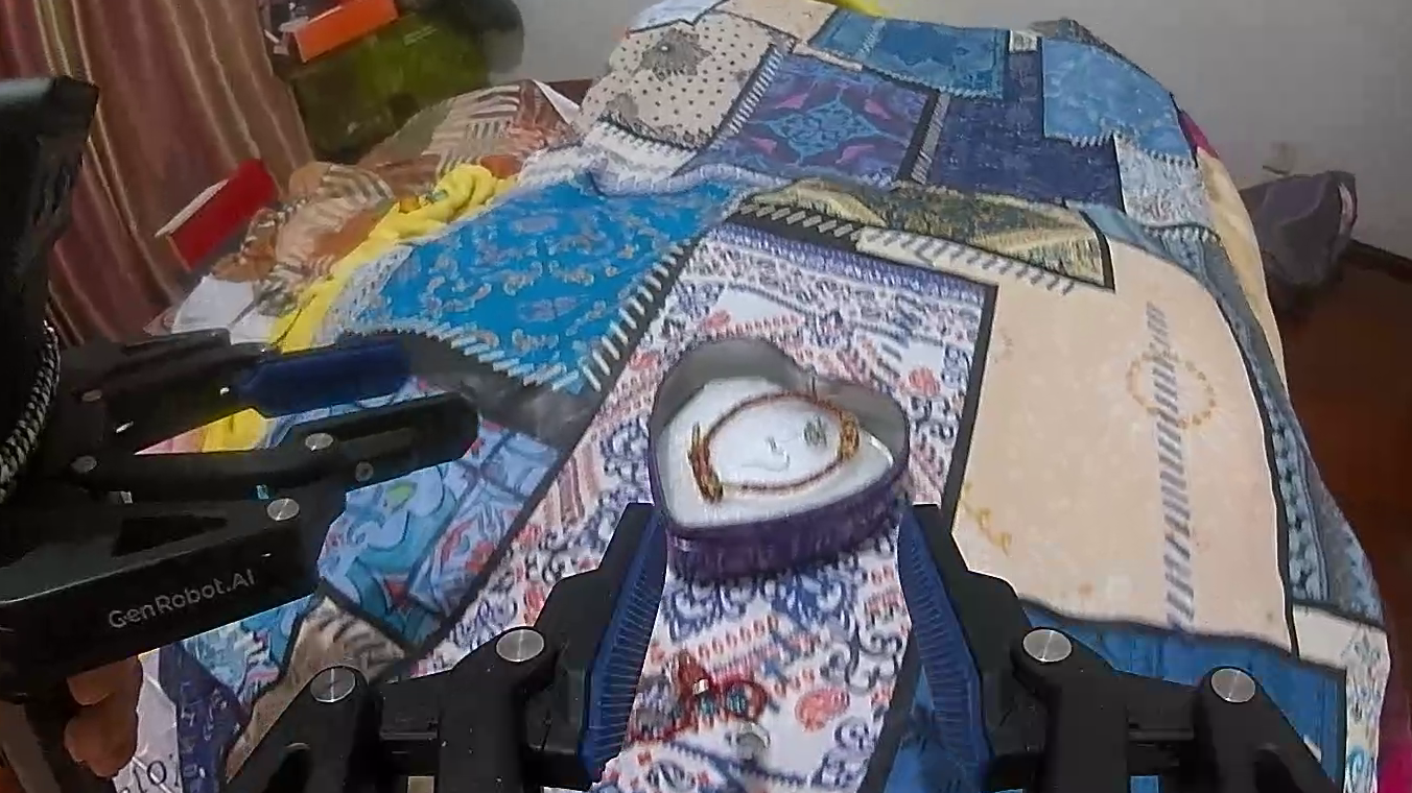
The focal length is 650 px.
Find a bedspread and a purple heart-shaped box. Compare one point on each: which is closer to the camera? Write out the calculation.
Bedspread: at (994, 227), depth ~ 39.4 cm
Purple heart-shaped box: at (808, 533), depth ~ 21.5 cm
Comparison: 21.5 < 39.4
Closer to the camera: purple heart-shaped box
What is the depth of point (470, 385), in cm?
29.7
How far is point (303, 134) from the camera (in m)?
1.46
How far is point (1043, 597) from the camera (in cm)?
21.4
